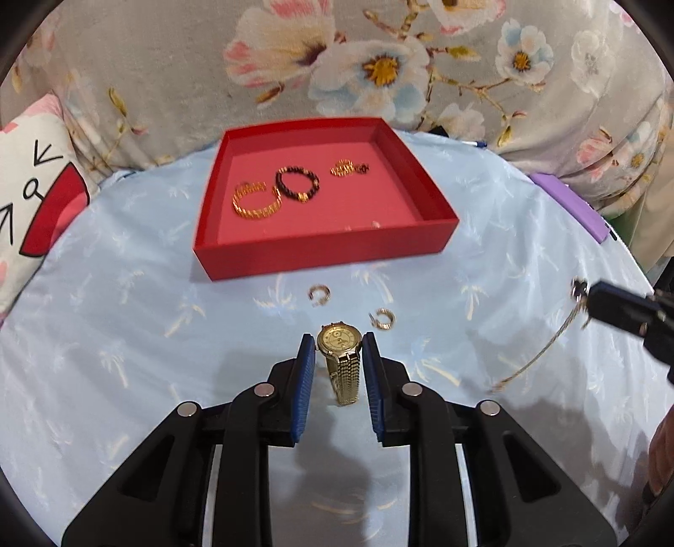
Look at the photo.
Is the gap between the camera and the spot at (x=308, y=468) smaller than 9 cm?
no

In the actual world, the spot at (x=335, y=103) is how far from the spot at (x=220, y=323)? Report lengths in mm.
around 415 mm

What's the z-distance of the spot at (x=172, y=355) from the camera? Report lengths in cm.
around 16.9 cm

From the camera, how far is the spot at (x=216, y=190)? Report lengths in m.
around 0.264 m

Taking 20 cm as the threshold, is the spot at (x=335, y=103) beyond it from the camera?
yes

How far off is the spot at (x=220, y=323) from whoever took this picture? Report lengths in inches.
around 7.6 in

